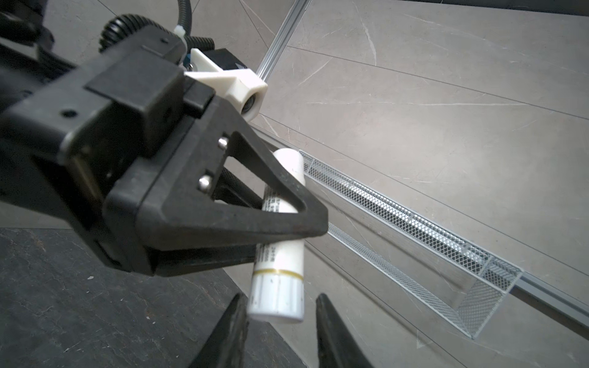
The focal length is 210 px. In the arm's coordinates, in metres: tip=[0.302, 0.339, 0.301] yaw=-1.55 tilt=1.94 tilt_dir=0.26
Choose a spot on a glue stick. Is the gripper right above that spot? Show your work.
Glue stick: at (280, 280)
Where the gripper would land: (279, 302)
Gap right in the picture ≈ -0.006 m
Gap up in the picture ≈ -0.004 m
Picture right, in the arm's axes = (cos(yaw), sin(yaw)) = (cos(-1.55), sin(-1.55)) = (0.021, -1.000)
Picture up, in the arm's axes = (-sin(yaw), cos(yaw)) = (1.000, 0.021)
Move = gap right × picture right + gap up × picture up = -0.006 × (0.021, -1.000) + (-0.004) × (1.000, 0.021) = (-0.004, 0.006) m
Target = tip + move = (0.302, 0.339) + (-0.004, 0.006) = (0.298, 0.345) m
Distance to move = √((-0.004)² + 0.006²) = 0.007 m
Lined up (within 0.02 m)? 0.007 < 0.02, so yes
